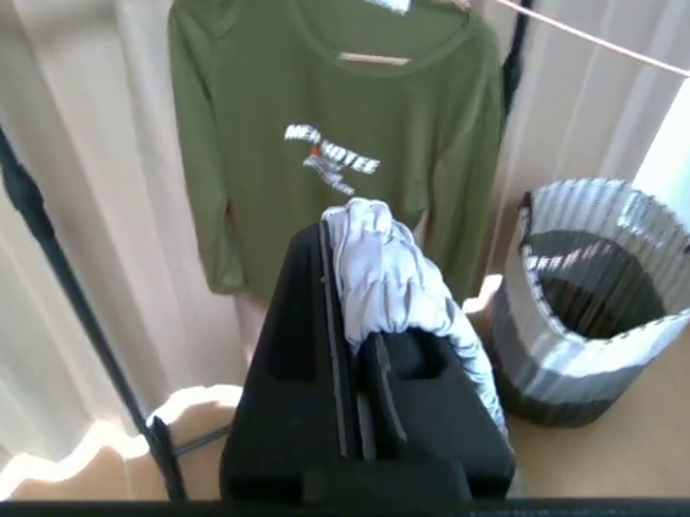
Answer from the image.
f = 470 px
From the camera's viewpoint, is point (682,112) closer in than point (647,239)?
No.

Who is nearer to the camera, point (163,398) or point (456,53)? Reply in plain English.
Between point (163,398) and point (456,53), the one that comes first in depth is point (456,53).

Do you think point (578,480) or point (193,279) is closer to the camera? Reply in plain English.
Weighing point (578,480) against point (193,279) for camera distance, the nearer is point (193,279).

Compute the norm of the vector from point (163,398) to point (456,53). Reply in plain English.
The vector from point (163,398) to point (456,53) has a length of 105.0 centimetres.

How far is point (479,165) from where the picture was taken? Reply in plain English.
In this image, the depth of point (479,165) is roughly 61.3 centimetres.

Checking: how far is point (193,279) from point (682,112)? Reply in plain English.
The real-world distance between point (193,279) and point (682,112) is approximately 137.4 centimetres.

